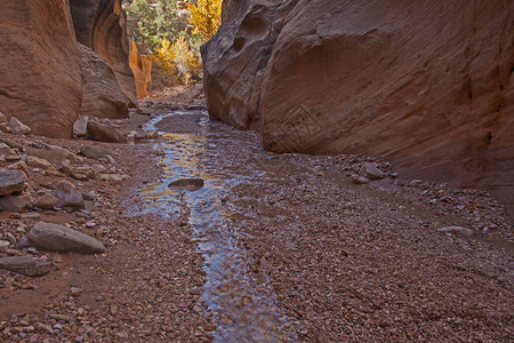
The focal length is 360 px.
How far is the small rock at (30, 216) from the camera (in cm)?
325.0
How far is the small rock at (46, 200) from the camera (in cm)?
355.7
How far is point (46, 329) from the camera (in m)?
2.09
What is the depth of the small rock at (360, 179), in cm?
559.0
